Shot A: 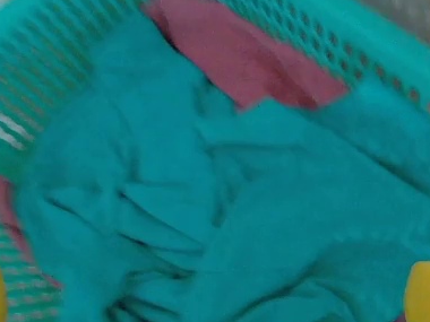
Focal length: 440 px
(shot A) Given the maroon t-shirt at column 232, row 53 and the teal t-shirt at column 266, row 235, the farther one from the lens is the maroon t-shirt.
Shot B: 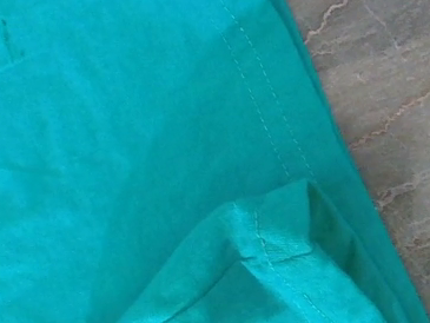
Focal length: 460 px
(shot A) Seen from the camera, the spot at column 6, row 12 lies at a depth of 0.280 meters.
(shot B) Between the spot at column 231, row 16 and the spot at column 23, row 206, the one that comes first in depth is the spot at column 231, row 16.
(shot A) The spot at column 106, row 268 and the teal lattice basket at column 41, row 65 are 0.161 meters apart.
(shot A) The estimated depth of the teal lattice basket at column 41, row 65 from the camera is 0.317 meters.
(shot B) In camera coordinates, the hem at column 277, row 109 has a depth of 0.137 meters.
